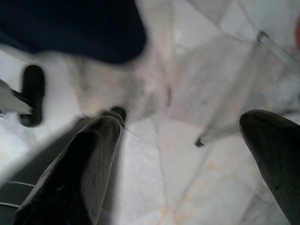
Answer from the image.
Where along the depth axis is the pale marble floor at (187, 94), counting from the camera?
approximately 61.1 cm
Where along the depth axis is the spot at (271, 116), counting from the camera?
approximately 8.2 cm
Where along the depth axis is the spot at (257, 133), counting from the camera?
approximately 8.4 cm
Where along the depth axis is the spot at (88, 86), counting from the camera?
approximately 56.9 cm
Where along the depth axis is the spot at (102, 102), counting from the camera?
approximately 58.4 cm
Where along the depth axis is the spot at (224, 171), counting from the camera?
approximately 68.7 cm
